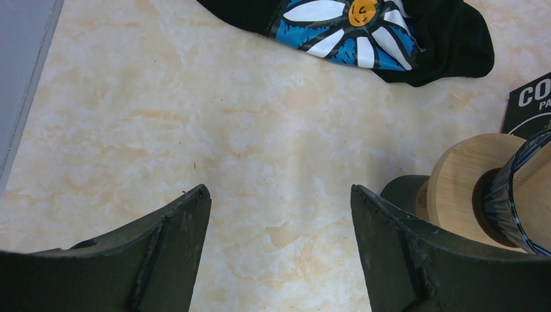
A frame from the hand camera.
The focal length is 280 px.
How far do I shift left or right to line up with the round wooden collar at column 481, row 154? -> right by 16.1 cm
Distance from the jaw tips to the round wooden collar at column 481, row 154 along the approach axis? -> about 6.3 cm
